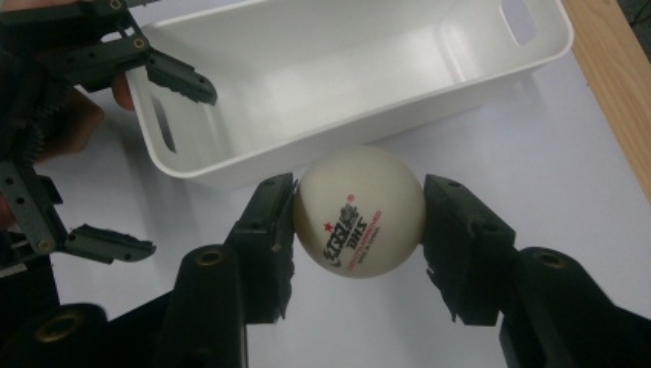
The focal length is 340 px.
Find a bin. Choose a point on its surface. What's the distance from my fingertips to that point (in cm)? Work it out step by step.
Where the fingertips would meet: pixel (351, 203), depth ≈ 11.2 cm
Bin: pixel (344, 75), depth ≈ 30.2 cm
Ahead = object depth − fingertip depth = 30.2 − 11.2 = 19.0 cm
Right of the fingertips ≈ 0.9 cm
Down from the fingertips ≈ -10.4 cm
Total distance = √(ahead² + right² + down²) = √(19.0² + 0.9² + (-10.4)²) = 21.7 cm
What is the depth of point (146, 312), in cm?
6.4
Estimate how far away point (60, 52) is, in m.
0.176
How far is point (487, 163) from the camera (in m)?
0.301
